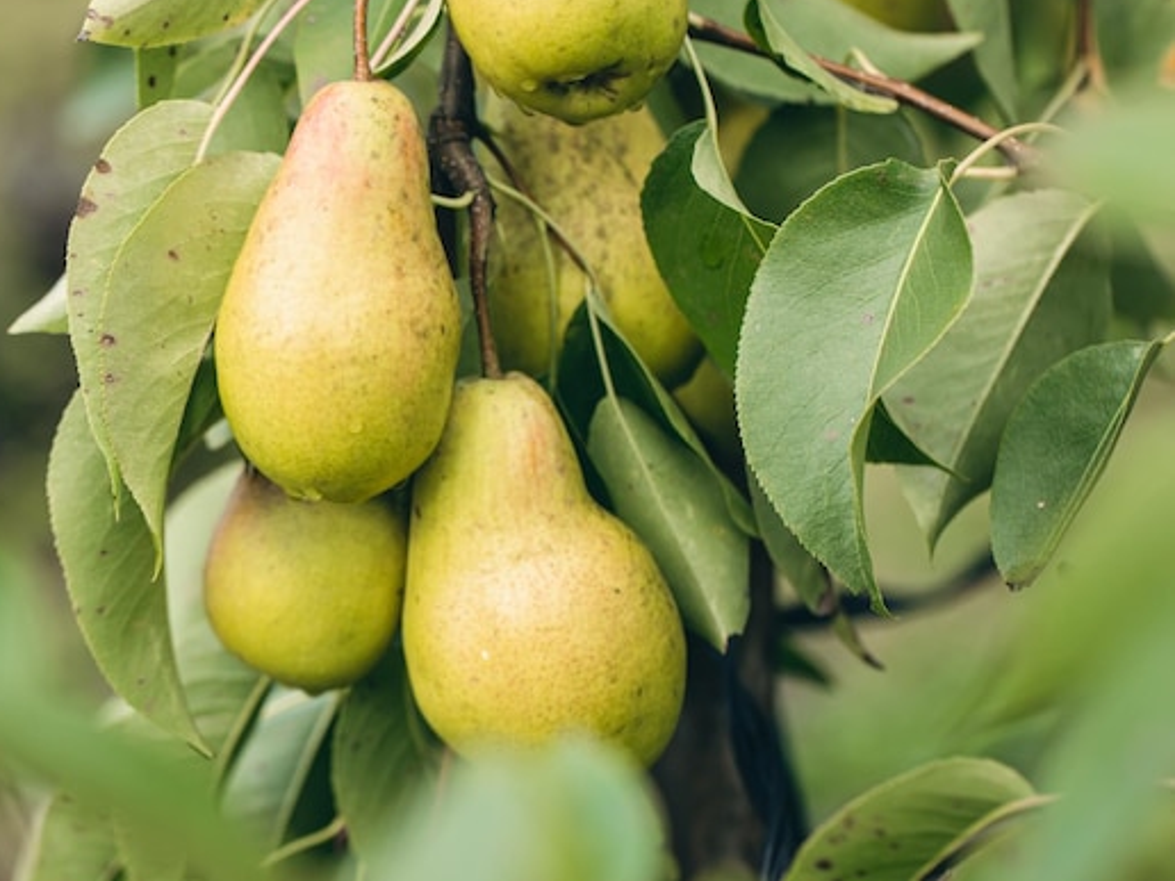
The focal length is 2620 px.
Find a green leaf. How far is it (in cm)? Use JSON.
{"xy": [841, 344], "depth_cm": 61.1}
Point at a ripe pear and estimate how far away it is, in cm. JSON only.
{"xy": [342, 303], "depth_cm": 63.3}
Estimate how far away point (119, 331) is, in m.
0.637
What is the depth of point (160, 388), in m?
0.648
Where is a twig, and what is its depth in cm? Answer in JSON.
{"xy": [465, 174], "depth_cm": 69.0}
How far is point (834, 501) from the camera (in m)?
0.600
